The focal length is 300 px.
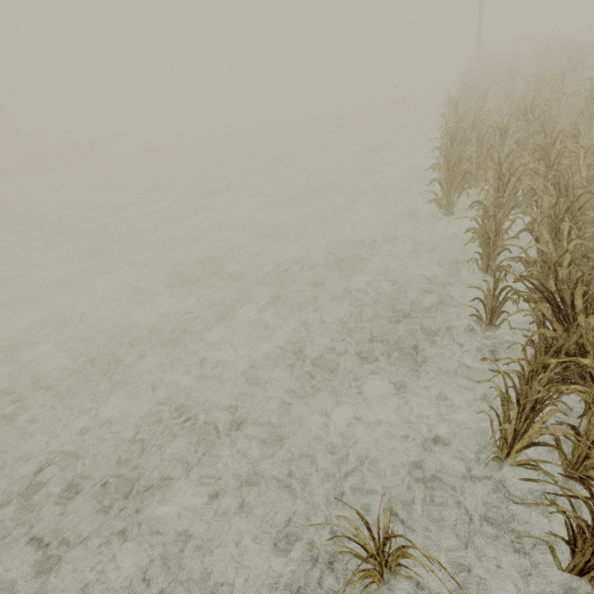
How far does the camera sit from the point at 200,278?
7.90 meters

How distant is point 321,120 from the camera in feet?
89.1

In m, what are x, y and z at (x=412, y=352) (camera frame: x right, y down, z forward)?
(1.76, 0.84, 4.52)

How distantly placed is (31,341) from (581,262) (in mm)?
10661

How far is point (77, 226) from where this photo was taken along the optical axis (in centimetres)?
1493

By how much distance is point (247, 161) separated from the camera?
19.5m

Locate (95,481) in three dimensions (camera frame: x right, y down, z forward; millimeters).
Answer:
(-2698, 2462, 3969)

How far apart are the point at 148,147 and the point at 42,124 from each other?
24.5 meters

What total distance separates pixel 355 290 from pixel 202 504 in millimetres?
4306

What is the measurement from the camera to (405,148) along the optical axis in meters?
13.8

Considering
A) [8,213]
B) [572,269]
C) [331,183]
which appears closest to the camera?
[572,269]

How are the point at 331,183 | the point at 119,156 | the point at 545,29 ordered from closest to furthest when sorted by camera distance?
the point at 331,183, the point at 119,156, the point at 545,29

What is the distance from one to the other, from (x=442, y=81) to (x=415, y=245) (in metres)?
33.0

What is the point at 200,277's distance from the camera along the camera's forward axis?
7.96m

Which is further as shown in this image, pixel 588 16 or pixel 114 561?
pixel 588 16

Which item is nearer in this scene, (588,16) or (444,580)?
(444,580)

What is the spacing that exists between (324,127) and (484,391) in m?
24.5

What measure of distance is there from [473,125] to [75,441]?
11.2 metres

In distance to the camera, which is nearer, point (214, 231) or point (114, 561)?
point (114, 561)

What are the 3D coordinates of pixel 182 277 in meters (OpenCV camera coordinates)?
(-3.17, -0.55, 8.22)

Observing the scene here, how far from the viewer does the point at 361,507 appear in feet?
10.2

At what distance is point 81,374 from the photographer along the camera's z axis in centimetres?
580
